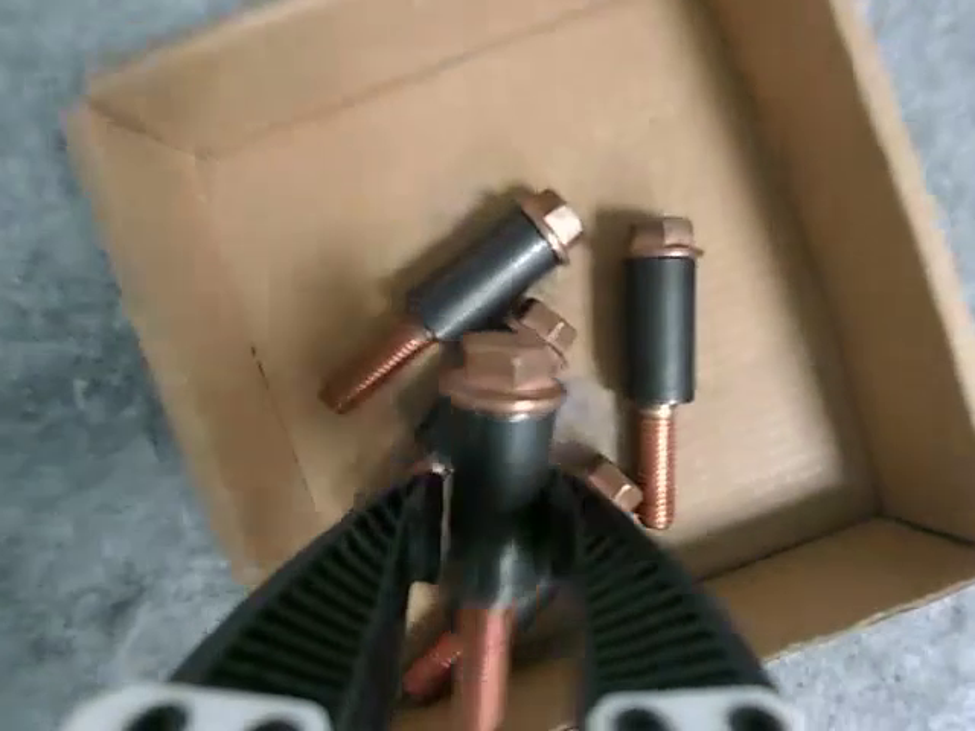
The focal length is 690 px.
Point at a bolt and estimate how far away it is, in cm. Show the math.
Position in the image: (661, 262)
Edge pixels: (628, 371), (693, 374)
Size in pixels = sqrt((693 - 628)**2 + (374 - 371)**2) = 65 px
Real size ~ 1.6 cm
Depth = focal length * real size / size in pixels = 690 * 1.6 / 65 = 17.0 cm
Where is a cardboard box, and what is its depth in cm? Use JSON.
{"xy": [285, 163], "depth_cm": 18.6}
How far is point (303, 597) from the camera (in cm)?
9.2
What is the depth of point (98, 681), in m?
0.186
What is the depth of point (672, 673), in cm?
8.1
